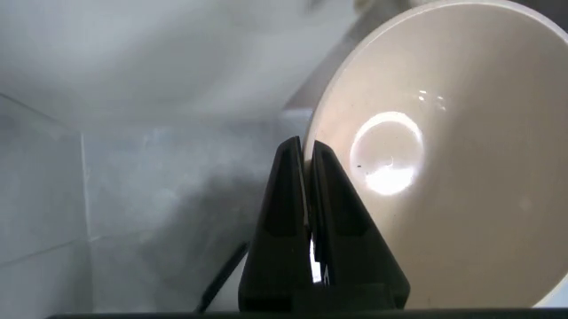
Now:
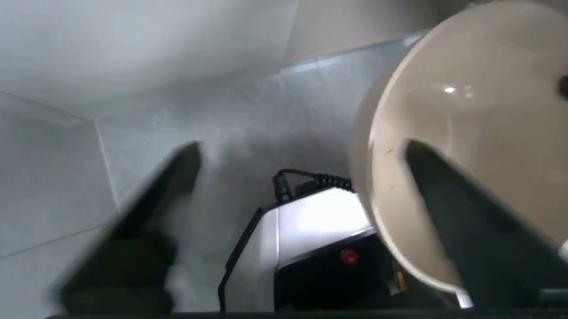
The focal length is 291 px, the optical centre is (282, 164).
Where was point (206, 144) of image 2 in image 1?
[190, 172]
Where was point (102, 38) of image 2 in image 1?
[139, 76]
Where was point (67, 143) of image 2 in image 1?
[53, 155]
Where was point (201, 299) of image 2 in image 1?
out of view
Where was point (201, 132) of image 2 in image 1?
[186, 160]
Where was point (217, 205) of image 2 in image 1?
[193, 232]
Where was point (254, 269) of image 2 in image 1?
[232, 303]
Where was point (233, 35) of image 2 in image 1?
[250, 87]
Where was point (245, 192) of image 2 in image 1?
[222, 223]
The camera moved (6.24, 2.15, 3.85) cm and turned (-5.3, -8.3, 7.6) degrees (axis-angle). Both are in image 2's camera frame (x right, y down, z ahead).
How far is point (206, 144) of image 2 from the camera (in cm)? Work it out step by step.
In image 1: (190, 172)
Lens distortion: small
With the camera's turn undone = (190, 172) rotated by (5.3, 8.3, -7.6) degrees = (235, 154)
Disparity in x = 235 - 206 = 29 px
Pixels from centre = 235 - 282 = -47 px
Depth = (focal length * move right - pixels from centre * move ahead) / disparity = (291 * 6.24 - (-47) * 3.85) / 29 = (1815.84 - (-180.95)) / 29 = 1996.79 / 29 = 68.9 cm
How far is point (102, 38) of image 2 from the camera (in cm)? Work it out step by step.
In image 1: (139, 76)
Lens distortion: small
With the camera's turn undone = (139, 76) rotated by (5.3, 8.3, -7.6) degrees = (173, 69)
Disparity in x = 173 - 102 = 71 px
Pixels from centre = 173 - 282 = -109 px
Depth = (focal length * move right - pixels from centre * move ahead) / disparity = (291 * 6.24 - (-109) * 3.85) / 71 = (1815.84 - (-419.65)) / 71 = 2235.49 / 71 = 31.5 cm
